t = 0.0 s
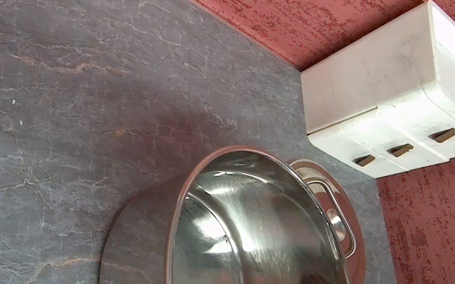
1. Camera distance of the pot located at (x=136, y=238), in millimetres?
340
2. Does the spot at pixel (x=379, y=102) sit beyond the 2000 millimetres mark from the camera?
No
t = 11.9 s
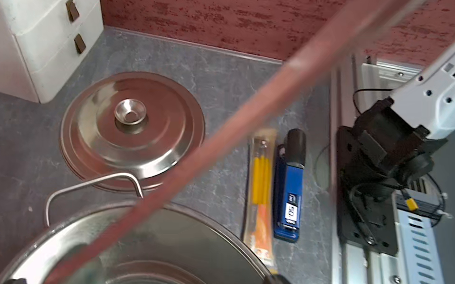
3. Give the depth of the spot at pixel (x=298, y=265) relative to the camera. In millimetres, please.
478
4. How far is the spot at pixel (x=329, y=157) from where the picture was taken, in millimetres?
590
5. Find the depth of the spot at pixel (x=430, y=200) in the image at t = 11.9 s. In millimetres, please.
571
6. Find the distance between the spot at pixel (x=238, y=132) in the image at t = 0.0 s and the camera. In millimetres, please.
652
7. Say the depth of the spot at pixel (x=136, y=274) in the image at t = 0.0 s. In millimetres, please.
321
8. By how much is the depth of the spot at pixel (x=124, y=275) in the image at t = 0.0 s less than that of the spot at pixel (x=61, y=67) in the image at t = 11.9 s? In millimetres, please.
233
